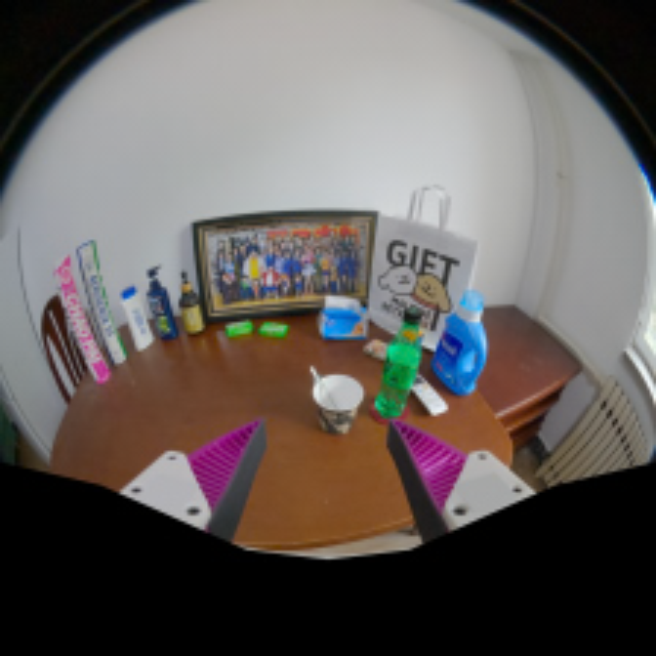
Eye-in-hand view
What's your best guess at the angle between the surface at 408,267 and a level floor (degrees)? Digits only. 87
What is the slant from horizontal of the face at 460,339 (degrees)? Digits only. 87
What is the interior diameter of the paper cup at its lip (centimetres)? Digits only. 8.4
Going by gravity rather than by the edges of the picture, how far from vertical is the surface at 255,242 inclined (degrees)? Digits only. 13
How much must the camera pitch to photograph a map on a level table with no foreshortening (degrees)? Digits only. 58
